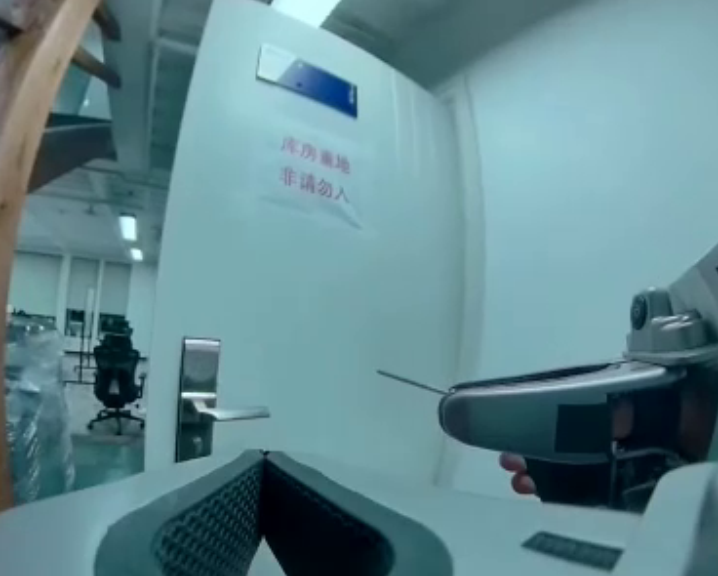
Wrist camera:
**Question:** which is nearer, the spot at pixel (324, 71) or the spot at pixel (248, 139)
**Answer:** the spot at pixel (248, 139)

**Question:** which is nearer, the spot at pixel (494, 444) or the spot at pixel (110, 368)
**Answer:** the spot at pixel (494, 444)

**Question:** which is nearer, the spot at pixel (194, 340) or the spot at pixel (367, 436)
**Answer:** the spot at pixel (194, 340)

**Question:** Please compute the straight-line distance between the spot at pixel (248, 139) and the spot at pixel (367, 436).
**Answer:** approximately 73.7cm

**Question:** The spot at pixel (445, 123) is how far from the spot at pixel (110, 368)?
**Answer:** approximately 329.9cm

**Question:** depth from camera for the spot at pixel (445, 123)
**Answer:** approximately 100.7cm

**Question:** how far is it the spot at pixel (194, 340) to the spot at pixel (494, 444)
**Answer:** approximately 47.4cm

